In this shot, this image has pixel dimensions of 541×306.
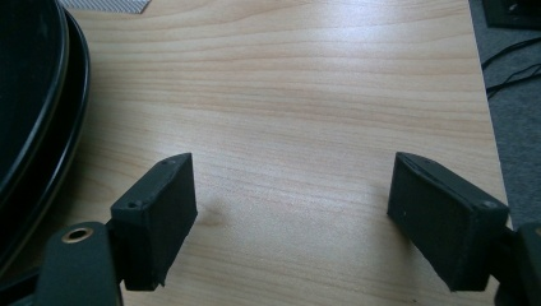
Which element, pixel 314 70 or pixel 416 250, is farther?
pixel 314 70

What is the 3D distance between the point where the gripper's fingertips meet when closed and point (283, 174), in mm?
4

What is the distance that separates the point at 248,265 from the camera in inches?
3.94

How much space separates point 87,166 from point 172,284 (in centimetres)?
6.8

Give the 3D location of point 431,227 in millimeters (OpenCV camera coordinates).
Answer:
(42, 19, 72)

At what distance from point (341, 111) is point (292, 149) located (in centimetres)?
3.0

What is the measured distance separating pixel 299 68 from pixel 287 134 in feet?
0.132

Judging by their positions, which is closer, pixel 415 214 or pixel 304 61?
pixel 415 214

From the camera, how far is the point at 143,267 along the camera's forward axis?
0.066 meters

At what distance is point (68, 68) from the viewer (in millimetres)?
109

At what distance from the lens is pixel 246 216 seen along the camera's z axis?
0.356ft

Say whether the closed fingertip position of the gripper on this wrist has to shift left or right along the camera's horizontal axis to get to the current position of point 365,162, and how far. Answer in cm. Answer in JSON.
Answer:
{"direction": "right", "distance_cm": 3.1}

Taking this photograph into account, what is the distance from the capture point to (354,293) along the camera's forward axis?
9.3cm

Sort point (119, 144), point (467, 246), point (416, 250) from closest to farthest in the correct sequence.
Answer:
point (467, 246) → point (416, 250) → point (119, 144)

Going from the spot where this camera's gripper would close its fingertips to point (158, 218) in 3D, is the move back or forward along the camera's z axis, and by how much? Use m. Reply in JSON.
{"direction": "back", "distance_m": 0.044}

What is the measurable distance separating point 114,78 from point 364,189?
0.457 ft

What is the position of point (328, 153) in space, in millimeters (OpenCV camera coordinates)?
(25, 0, 118)

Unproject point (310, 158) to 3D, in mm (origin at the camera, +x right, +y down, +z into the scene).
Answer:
(18, 2, 118)

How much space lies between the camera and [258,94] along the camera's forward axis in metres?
0.136

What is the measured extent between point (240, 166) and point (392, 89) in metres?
0.080

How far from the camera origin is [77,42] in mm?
117

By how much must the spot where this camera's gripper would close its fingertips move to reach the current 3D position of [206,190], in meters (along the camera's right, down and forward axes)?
(-0.035, 0.007, 0.002)

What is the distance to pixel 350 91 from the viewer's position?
0.133 meters

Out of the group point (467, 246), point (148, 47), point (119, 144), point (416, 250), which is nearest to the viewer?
point (467, 246)

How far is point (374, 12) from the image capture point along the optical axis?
15.7cm

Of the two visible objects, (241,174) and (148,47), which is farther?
(148,47)

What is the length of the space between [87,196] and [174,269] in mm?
52
